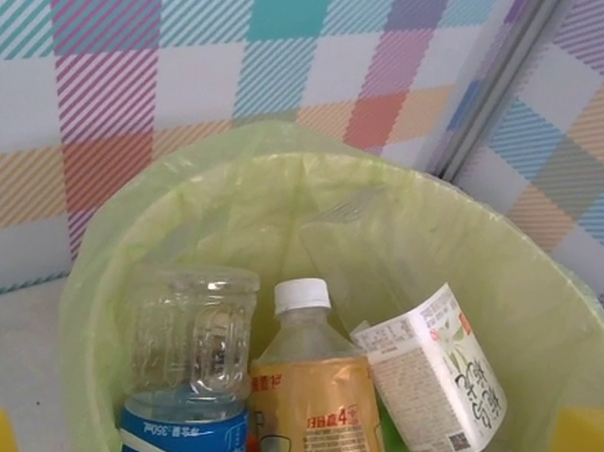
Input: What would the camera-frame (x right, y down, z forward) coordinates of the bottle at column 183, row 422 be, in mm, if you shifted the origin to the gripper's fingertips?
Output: (-44, 52, 154)
